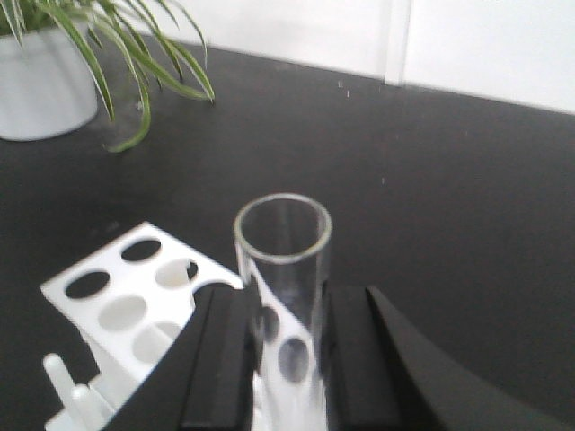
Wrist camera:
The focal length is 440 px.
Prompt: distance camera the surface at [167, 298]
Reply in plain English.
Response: Seen from the camera, the surface at [167, 298] lies at a depth of 0.228 meters.

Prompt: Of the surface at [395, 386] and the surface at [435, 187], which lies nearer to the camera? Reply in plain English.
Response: Between the surface at [395, 386] and the surface at [435, 187], the one more in the foreground is the surface at [395, 386].

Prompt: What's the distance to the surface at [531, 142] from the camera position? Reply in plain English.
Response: Judging by eye, the surface at [531, 142] is 0.541 meters from the camera.

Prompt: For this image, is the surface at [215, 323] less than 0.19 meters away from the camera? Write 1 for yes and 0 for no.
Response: 1

